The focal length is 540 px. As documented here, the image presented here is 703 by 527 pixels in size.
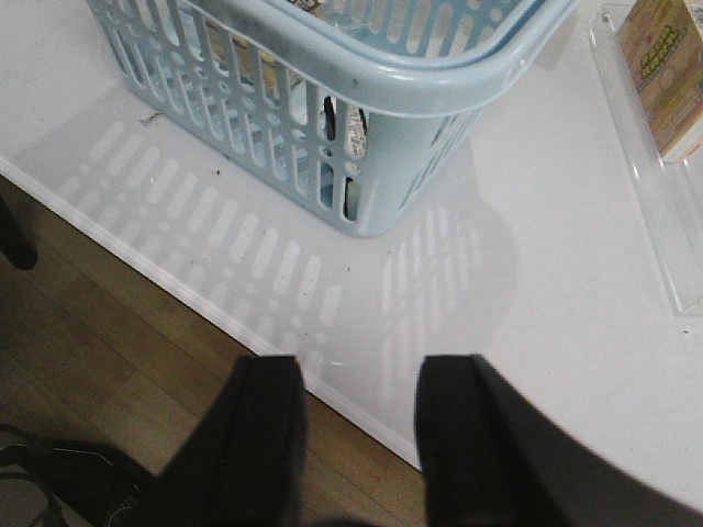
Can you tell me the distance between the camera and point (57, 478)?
91.1cm

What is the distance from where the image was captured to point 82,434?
106.6 cm

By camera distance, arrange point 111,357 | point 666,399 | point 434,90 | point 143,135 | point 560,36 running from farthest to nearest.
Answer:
point 111,357
point 560,36
point 143,135
point 666,399
point 434,90

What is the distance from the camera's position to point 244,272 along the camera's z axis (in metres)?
0.378

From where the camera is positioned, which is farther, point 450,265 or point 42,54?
point 42,54

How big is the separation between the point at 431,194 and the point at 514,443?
0.352 meters

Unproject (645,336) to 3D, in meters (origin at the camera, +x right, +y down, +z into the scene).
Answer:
(0.208, 0.060, 0.382)

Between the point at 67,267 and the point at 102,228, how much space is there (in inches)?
37.98

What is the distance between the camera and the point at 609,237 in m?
0.421

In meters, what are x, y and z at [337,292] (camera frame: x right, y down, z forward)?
(-0.007, 0.029, 0.377)

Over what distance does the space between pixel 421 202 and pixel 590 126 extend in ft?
0.591

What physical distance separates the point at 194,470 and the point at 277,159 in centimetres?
31.2

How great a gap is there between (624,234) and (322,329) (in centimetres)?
24.9

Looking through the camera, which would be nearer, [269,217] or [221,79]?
[221,79]

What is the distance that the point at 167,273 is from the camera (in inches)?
14.66

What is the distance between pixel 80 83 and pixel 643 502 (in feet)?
1.585

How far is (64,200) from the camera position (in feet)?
1.284

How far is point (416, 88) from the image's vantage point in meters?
0.221

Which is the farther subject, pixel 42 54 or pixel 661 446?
pixel 42 54

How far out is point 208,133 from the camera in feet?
1.328

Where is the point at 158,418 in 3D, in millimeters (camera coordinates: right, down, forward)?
(-379, 337, 1091)

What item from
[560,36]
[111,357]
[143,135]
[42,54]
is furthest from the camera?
[111,357]

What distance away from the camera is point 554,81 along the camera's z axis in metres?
0.501
